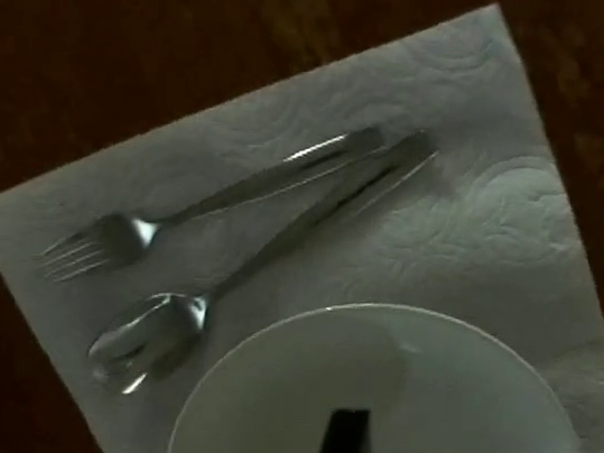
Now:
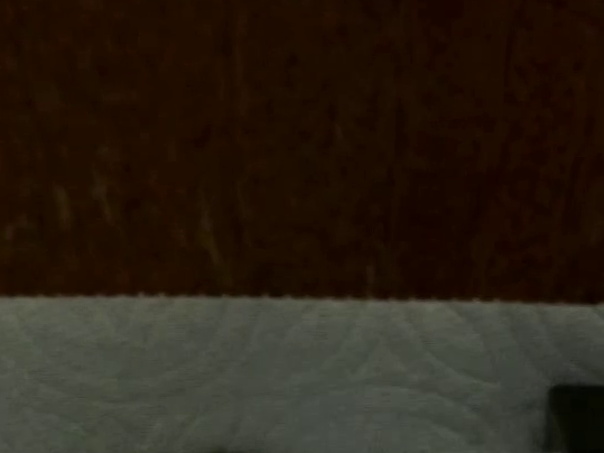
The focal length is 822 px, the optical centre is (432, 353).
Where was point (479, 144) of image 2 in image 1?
[150, 57]
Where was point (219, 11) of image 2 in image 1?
[42, 45]
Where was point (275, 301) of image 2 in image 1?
[105, 149]
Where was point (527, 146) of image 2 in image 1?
[167, 51]
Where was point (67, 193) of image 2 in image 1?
[16, 135]
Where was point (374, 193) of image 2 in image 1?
[123, 90]
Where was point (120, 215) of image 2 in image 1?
[37, 136]
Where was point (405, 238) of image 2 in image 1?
[141, 104]
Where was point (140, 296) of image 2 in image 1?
[56, 167]
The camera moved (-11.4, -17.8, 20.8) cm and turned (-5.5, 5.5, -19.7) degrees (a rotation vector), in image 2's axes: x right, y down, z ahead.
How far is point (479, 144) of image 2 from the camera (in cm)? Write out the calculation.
Same point in image 1: (150, 57)
Lens distortion: small
With the camera's turn undone = (150, 57) rotated by (5.5, -5.5, 19.7) degrees = (187, -146)
Shift in x = 187 - 479 = -292 px
Pixels from centre = 187 - 432 = -245 px
Depth = (focal length * move right - pixels from centre * move ahead) / shift = (822 * (-11.4) - (-245) * 20.8) / (-292) = (-9370.8 - (-5096)) / (-292) = -4274.8 / (-292) = 14.6 cm
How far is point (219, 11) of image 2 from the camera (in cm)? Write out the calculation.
Same point in image 1: (42, 45)
Lens distortion: small
With the camera's turn undone = (42, 45) rotated by (5.5, -5.5, 19.7) degrees = (76, -206)
Shift in y = -206 - 11 = -217 px
Pixels from centre = -206 - 353 = -559 px
Depth = (focal length * move down - pixels from centre * move ahead) / shift = (822 * (-17.8) - (-559) * 20.8) / (-217) = (-14631.6 - (-11627.2)) / (-217) = -3004.4 / (-217) = 13.8 cm
